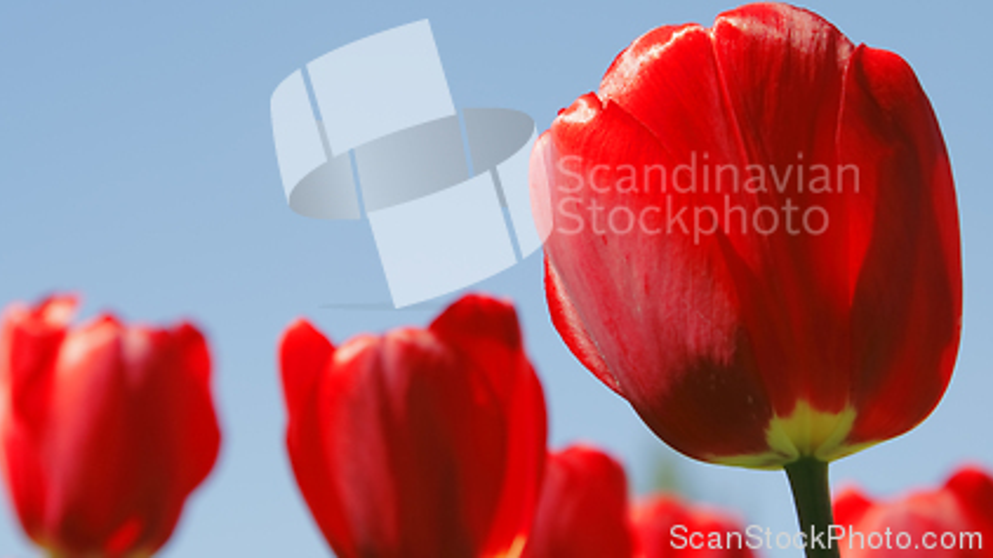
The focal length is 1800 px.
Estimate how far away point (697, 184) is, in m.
0.271
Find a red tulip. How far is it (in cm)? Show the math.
Position in the image: (756, 236)
Edges: (657, 29), (850, 453)
Size in pixels = √((850 - 657)² + (453 - 29)²) = 466 px
Actual size ≈ 7.0 cm
Distance from the camera = focal length × actual size / size in pixels = 1800 × 7.0 / 466 = 27.0 cm
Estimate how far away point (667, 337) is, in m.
0.273
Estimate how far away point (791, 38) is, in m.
0.273
